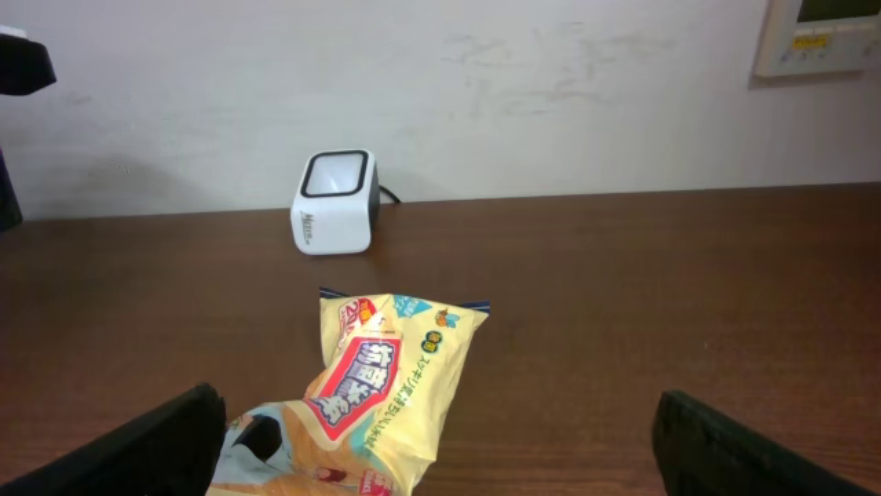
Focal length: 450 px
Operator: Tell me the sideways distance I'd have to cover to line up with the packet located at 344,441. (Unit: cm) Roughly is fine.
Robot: Compared with the fingertips, the packet located at 344,441 sits off to the side by 5 cm to the left.
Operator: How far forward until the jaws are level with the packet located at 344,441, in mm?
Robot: Projected onto the approach axis, the distance from the fingertips to the packet located at 344,441 comes to 110 mm.
